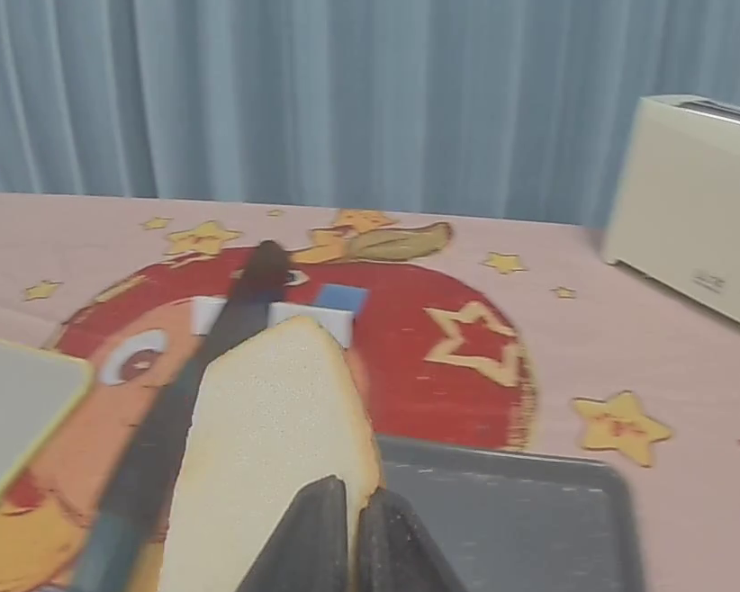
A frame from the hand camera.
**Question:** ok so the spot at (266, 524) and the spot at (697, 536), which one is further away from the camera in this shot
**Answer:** spot at (697, 536)

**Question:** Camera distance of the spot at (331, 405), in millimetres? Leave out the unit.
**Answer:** 103

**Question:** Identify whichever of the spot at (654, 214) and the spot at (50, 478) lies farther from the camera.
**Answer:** spot at (654, 214)

